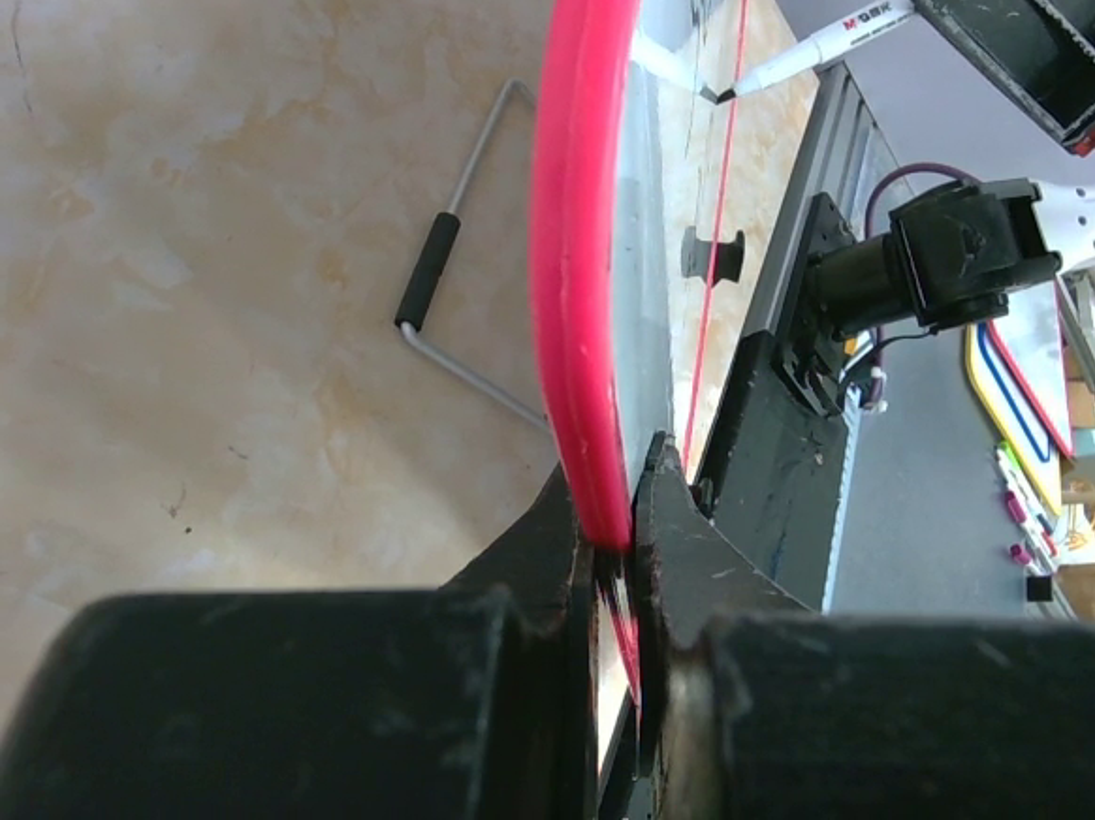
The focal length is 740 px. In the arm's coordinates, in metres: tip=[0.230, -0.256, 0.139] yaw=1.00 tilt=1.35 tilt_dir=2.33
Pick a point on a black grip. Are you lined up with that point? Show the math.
Black grip: at (437, 251)
Where the gripper would land, going straight down: (327, 532)
Gap right in the image ≈ 0.027 m
Gap up in the image ≈ 0.113 m
Image right, in the arm's axes = (cos(yaw), sin(yaw)) = (cos(1.00), sin(1.00)) = (0.540, 0.841)
Image up, in the arm's axes = (-sin(yaw), cos(yaw)) = (-0.841, 0.540)
Move = gap right × image right + gap up × image up = 0.027 × (0.540, 0.841) + 0.113 × (-0.841, 0.540) = (-0.080, 0.084) m
Goal = tip + move = (0.230, -0.256) + (-0.080, 0.084) = (0.150, -0.172) m
Distance to move = √((-0.080)² + 0.084²) = 0.116 m
Lined up (within 0.02 m)? 0.116 ≥ 0.02, so no
